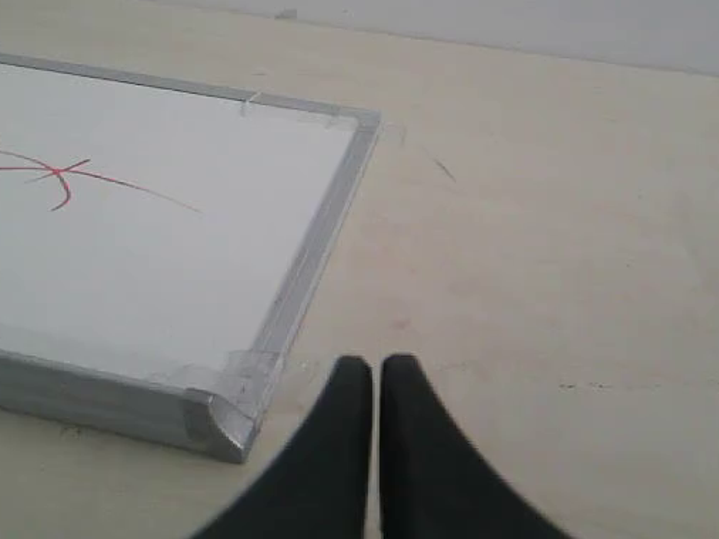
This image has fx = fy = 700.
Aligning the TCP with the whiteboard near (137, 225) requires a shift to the left.
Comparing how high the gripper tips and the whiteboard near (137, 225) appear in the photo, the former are lower.
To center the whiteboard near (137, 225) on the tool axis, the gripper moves 0.142 m to the left and 0.076 m down.
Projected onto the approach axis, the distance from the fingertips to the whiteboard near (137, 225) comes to 0.285 m.
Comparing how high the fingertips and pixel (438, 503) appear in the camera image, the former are higher.
